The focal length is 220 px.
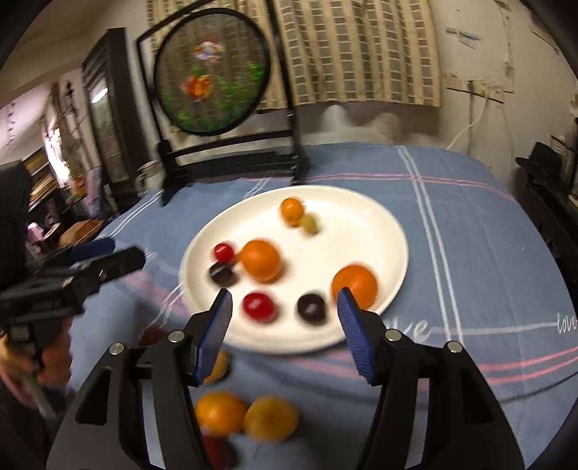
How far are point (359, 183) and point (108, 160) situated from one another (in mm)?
1898

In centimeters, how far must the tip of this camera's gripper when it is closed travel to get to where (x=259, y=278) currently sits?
10.4

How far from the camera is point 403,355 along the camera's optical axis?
0.061 metres

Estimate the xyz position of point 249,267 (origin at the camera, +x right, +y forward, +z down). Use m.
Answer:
(-0.037, 0.223, 0.032)

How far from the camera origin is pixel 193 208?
0.417 m

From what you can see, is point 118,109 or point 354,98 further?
point 118,109

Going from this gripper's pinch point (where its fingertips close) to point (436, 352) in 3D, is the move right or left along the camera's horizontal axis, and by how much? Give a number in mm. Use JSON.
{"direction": "right", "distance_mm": 58}

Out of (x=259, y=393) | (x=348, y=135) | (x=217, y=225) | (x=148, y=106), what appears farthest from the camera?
(x=348, y=135)

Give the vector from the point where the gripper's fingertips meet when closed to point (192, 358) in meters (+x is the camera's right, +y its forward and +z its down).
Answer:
(-0.034, -0.064, 0.007)

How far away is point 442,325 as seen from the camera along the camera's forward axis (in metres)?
0.150

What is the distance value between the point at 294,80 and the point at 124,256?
0.920 meters

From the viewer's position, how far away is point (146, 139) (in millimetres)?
1310

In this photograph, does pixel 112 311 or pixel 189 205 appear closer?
pixel 112 311

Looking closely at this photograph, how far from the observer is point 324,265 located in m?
0.244

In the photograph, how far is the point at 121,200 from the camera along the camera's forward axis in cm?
150.8

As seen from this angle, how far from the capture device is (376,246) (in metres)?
0.241

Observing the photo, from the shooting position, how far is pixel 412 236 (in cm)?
24.6

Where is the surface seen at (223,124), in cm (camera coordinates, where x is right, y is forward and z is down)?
(-13.1, 41.1, -23.4)

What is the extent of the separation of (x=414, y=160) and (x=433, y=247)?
263 mm

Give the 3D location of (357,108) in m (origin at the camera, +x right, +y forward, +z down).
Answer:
(0.322, 0.853, -0.580)

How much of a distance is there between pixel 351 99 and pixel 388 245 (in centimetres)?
79.2

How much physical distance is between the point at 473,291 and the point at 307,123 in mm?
1022

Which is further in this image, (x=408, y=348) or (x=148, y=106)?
(x=148, y=106)

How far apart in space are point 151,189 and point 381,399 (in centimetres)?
115.3

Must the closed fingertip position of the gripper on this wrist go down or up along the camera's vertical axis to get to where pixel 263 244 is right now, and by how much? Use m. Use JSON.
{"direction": "up", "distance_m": 0.028}

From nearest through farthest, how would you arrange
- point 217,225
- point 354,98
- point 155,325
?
point 155,325 → point 217,225 → point 354,98

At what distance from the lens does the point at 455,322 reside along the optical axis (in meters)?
0.147
